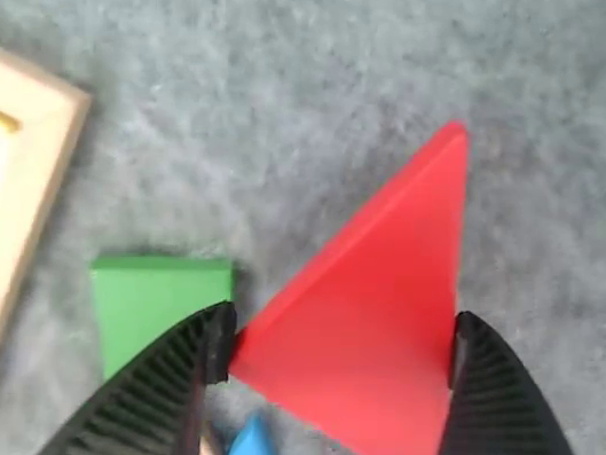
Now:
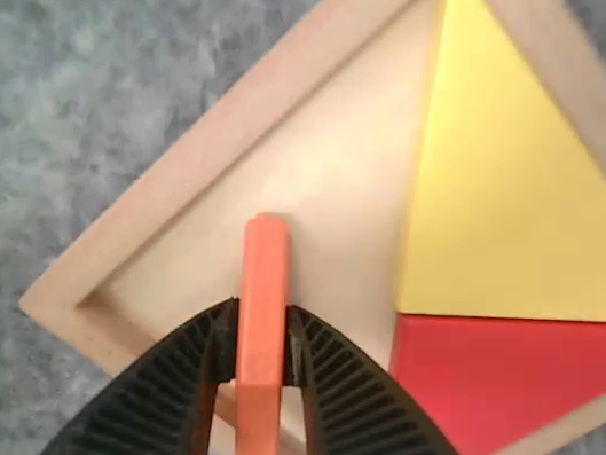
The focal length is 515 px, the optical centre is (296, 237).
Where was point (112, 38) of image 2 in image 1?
out of view
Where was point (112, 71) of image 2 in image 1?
out of view
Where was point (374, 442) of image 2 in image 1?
on the gripper
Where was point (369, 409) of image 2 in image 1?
on the gripper
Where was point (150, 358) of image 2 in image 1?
on the gripper
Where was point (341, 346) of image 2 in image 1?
on the gripper
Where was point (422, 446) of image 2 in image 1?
on the gripper
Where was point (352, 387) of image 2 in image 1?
on the gripper
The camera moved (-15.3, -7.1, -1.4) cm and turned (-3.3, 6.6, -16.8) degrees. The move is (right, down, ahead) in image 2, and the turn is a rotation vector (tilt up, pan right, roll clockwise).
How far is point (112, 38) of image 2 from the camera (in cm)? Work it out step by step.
Match in image 1: out of view, so can't triangulate
Estimated depth ≈ 10.1 cm
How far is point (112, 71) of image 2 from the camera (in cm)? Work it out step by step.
Match in image 1: out of view, so can't triangulate
Estimated depth ≈ 10.4 cm
